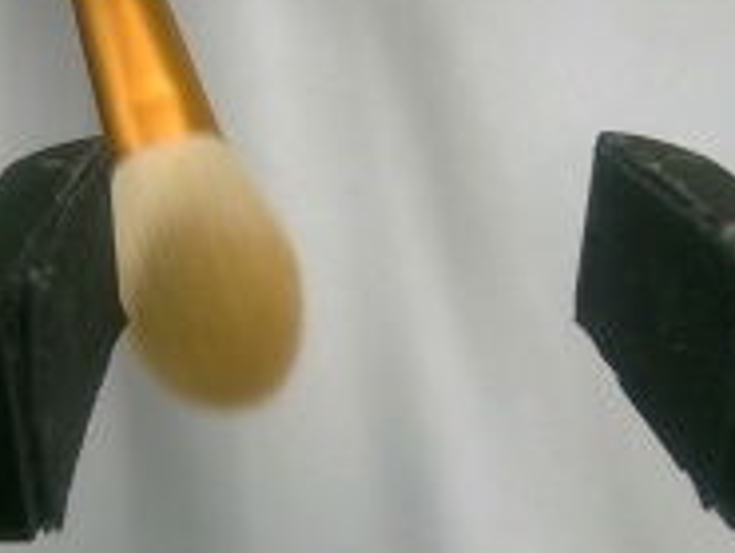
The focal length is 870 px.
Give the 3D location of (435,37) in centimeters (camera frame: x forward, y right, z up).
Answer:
(22.5, 1.7, 6.2)

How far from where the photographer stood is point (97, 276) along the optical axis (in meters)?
0.092

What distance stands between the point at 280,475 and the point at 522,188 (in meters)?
0.087

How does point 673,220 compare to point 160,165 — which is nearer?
point 673,220

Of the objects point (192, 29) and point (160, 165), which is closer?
point (160, 165)

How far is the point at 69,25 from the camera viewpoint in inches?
9.23

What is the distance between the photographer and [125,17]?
0.411 feet

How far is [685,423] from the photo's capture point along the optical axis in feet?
0.294

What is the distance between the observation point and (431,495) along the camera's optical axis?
188 mm

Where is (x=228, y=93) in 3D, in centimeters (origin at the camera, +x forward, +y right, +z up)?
(22.3, -3.7, 4.8)

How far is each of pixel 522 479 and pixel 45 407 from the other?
132 mm

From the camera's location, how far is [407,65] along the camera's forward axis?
222 millimetres

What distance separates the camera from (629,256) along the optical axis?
98 mm

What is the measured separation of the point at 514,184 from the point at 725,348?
0.130 metres

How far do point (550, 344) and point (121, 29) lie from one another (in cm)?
11.7

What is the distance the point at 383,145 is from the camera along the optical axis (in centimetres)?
21.5

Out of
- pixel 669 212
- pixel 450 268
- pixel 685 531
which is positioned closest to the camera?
pixel 669 212

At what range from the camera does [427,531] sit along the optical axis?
0.609 feet

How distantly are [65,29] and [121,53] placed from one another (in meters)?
0.127

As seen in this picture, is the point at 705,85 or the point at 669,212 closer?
the point at 669,212

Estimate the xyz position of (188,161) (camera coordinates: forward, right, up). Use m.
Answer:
(0.116, -0.025, 0.016)

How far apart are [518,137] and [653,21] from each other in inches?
1.86

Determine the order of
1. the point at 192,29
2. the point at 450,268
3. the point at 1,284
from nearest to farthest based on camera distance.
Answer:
the point at 1,284
the point at 450,268
the point at 192,29
